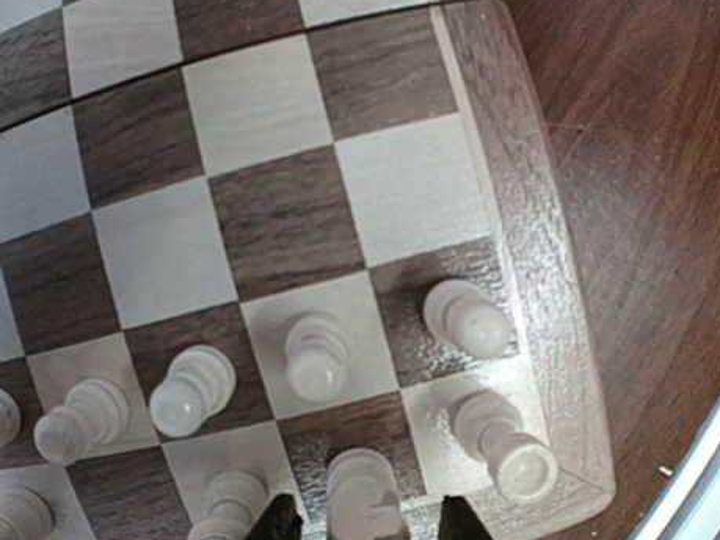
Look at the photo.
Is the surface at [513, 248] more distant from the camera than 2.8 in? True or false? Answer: True
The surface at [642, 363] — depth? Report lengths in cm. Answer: Around 15.3 cm.
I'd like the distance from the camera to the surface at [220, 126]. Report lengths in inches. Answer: The surface at [220, 126] sits about 4.6 in away.
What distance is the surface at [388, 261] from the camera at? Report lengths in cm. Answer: 12.1 cm from the camera.
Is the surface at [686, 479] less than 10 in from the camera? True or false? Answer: True
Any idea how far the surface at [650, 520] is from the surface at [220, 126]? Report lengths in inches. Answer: My estimate is 7.4 in.
